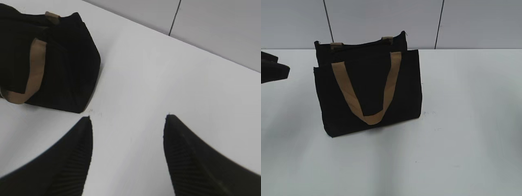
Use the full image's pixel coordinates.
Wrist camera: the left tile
1. How far in the gripper's pointing direction does the bag at (52,61) lie beyond the fingertips? Use centimeters.
25.6
2. Is the bag at (52,61) positioned to the left or right of the gripper in this frame?
left
